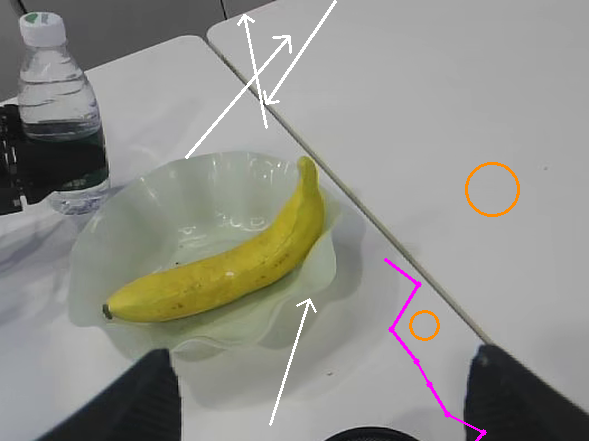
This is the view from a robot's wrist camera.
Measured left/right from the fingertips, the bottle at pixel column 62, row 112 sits 0.209 metres to the left.
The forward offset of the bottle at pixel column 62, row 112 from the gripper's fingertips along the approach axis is 0.379 metres.
